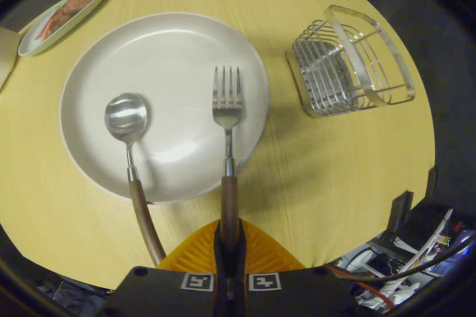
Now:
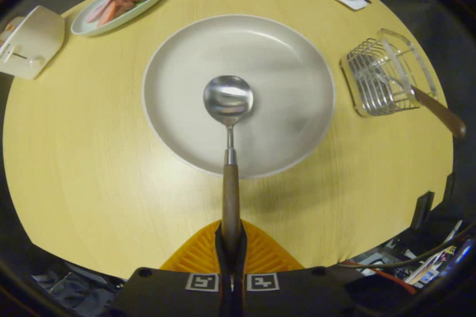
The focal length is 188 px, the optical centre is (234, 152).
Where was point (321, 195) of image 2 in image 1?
[262, 208]
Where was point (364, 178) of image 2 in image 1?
[315, 186]
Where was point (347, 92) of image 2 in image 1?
[295, 90]
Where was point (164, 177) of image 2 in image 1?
[99, 193]
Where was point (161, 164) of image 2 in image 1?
[94, 181]
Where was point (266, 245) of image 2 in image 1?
on the gripper
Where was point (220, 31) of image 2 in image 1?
[144, 34]
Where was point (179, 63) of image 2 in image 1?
[103, 75]
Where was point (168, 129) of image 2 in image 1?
[91, 147]
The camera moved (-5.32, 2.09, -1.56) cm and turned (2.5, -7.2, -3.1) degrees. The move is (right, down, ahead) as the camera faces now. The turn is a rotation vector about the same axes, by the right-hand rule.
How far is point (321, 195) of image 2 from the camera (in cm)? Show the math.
Same point in image 1: (262, 208)
Lens distortion: too large to triangulate
Depth by eye ~ 19.9 cm
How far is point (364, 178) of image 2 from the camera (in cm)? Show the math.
Same point in image 1: (315, 186)
Lens distortion: too large to triangulate
Depth by eye ~ 20.2 cm
